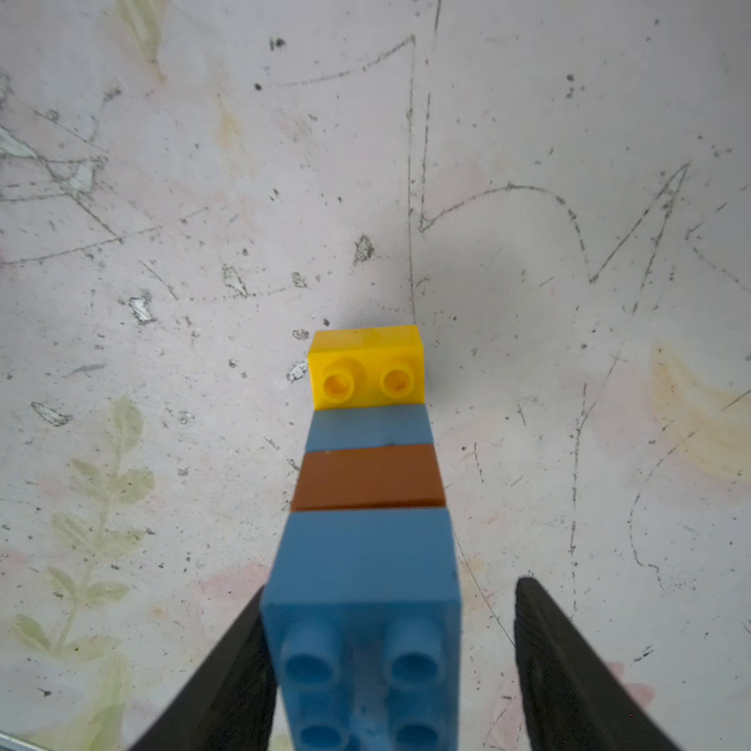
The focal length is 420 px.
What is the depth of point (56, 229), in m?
0.152
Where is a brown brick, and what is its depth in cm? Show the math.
Location: (393, 475)
Edge pixels: (298, 479), (440, 475)
Span in pixels = √((440 − 298)² + (479 − 475)²) = 142 px
True span ≈ 3.1 cm
Depth = focal length × true span / span in pixels = 420 × 3.1 / 142 = 9.2 cm
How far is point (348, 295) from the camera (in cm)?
16.6
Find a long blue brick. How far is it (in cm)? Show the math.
Location: (363, 596)
Edge pixels: (265, 629), (460, 629)
Span in pixels = 460 − 265 = 195 px
True span ≈ 3.2 cm
Depth = focal length × true span / span in pixels = 420 × 3.2 / 195 = 6.9 cm
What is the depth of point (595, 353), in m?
0.181
